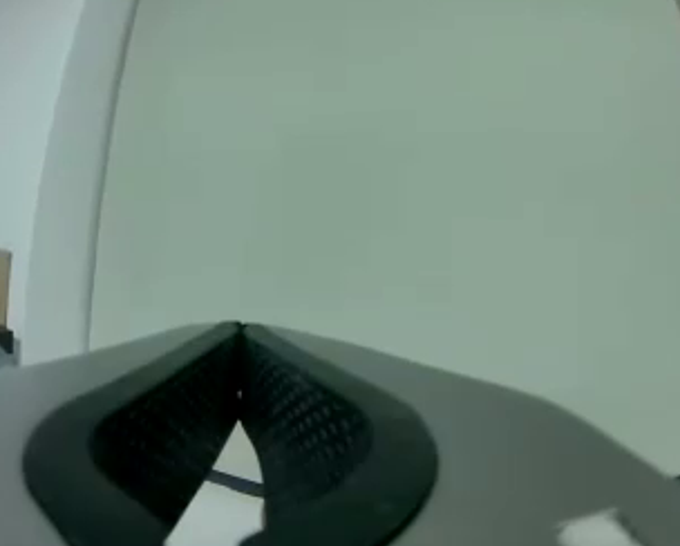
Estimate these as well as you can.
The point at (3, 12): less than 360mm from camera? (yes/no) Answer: no
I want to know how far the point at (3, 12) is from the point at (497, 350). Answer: 2184mm
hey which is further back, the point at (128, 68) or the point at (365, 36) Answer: the point at (128, 68)
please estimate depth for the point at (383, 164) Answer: 712mm
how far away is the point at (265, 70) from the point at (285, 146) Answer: 225mm
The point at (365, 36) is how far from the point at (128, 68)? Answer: 781mm
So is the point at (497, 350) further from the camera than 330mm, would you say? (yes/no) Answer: yes
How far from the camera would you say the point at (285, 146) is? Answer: 741mm
